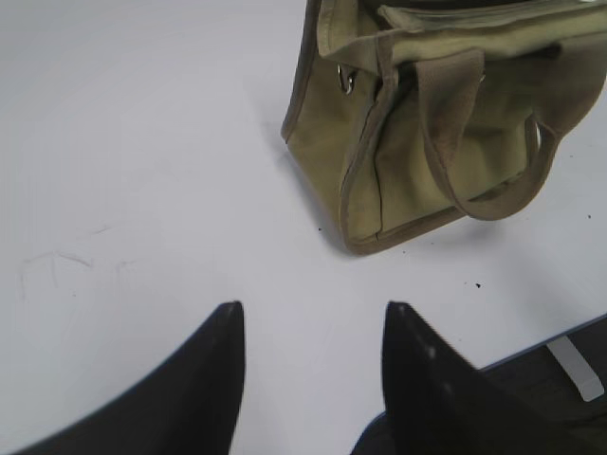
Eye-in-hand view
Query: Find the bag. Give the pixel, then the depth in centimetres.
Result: (427, 142), 31 centimetres
